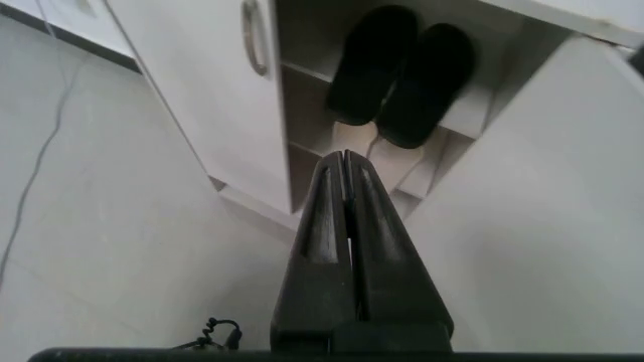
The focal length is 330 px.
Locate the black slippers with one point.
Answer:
(403,70)

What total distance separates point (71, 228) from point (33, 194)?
19.4 centimetres

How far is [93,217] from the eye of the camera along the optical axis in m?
1.047

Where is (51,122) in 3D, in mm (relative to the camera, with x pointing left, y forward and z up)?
(973, 1176, 211)

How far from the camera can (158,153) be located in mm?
1127

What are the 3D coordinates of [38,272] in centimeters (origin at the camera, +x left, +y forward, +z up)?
(86.3, 99.6, -28.2)

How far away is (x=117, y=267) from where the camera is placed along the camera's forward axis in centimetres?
99.4

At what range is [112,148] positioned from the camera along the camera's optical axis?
1135 mm

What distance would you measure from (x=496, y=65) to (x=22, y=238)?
1370mm

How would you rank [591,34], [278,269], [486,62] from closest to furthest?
[591,34] → [486,62] → [278,269]

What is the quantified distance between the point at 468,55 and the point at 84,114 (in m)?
1.305

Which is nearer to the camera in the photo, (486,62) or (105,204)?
(486,62)

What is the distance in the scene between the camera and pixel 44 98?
1220 millimetres

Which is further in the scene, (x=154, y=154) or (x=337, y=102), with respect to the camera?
(x=154, y=154)

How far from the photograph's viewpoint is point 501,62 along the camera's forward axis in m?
0.467

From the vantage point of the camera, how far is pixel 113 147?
113.7 centimetres

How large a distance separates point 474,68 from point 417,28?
0.103 meters

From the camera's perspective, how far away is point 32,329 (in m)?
0.934
